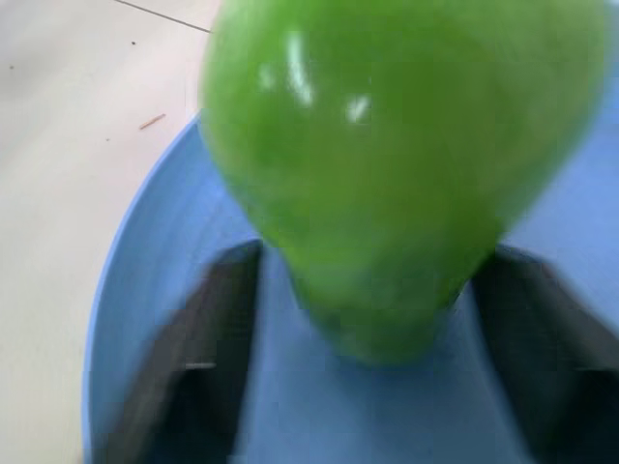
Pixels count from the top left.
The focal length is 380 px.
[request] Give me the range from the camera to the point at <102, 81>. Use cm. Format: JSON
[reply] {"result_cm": 21.4}
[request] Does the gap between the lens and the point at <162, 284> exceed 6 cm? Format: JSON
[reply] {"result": true}
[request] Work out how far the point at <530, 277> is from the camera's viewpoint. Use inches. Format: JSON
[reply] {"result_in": 2.8}
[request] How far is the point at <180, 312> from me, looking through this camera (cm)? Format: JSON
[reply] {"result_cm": 6.9}
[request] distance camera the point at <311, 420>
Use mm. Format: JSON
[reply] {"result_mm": 97}
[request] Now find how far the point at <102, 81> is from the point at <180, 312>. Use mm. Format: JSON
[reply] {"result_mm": 198}
